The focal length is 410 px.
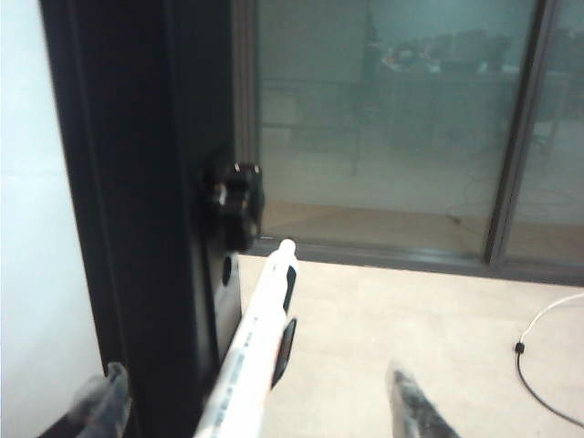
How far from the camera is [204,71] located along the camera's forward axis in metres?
0.092

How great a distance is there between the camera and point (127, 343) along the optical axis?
10.6 centimetres

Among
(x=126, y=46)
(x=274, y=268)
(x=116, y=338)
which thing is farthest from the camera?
(x=274, y=268)

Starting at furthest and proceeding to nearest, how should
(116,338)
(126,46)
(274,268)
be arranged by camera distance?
(274,268)
(116,338)
(126,46)

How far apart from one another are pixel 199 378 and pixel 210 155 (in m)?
0.057

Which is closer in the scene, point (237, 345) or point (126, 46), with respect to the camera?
point (126, 46)

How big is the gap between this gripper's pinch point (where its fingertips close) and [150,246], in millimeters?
39

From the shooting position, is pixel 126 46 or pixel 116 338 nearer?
pixel 126 46

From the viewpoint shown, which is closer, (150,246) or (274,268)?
(150,246)

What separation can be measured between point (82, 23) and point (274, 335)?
92 millimetres

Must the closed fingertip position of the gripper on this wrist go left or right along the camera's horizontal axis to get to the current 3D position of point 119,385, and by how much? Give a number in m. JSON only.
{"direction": "left", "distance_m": 0.030}

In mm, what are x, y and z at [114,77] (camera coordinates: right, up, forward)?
(-35, 27, 79)

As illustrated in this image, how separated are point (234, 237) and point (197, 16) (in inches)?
1.95

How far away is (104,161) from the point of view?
8.7 centimetres

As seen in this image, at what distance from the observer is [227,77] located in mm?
107

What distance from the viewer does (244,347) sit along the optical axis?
4.57 inches

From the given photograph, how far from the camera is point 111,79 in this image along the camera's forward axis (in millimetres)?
80

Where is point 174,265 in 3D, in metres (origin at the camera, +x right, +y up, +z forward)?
(-0.028, -0.011, 0.095)

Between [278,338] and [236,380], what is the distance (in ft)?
0.077

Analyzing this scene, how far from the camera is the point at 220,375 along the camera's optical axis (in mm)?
110

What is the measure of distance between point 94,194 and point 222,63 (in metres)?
0.043

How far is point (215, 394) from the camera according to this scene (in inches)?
4.07

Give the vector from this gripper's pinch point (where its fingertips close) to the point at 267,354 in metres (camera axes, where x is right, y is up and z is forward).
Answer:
(0.001, -0.001, 0.021)

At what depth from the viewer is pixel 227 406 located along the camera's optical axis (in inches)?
3.86

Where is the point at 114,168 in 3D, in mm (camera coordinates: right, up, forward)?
(-38, 10, 87)
